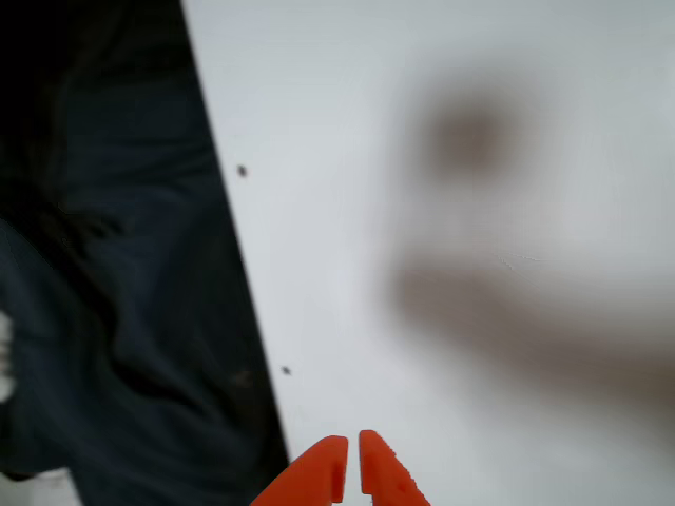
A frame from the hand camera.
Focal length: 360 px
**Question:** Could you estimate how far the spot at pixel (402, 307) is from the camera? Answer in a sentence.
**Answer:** Measured from the camera, the spot at pixel (402, 307) is 20.3 cm away.

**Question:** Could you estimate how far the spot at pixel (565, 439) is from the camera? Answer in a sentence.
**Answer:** Measured from the camera, the spot at pixel (565, 439) is 18.1 cm away.

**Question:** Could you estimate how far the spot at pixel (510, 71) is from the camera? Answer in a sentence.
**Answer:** Measured from the camera, the spot at pixel (510, 71) is 13.9 cm away.

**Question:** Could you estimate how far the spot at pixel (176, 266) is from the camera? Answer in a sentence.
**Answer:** Measured from the camera, the spot at pixel (176, 266) is 34.4 cm away.

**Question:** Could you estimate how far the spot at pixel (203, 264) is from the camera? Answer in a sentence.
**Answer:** Measured from the camera, the spot at pixel (203, 264) is 34.1 cm away.

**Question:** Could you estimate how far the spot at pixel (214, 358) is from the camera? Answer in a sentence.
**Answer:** Measured from the camera, the spot at pixel (214, 358) is 39.9 cm away.

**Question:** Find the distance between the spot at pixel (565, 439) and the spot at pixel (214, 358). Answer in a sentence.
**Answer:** The vector from the spot at pixel (565, 439) to the spot at pixel (214, 358) has a length of 32.9 cm.

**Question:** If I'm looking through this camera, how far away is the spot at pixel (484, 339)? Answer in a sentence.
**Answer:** Relative to the camera, the spot at pixel (484, 339) sits at a depth of 18.4 cm.

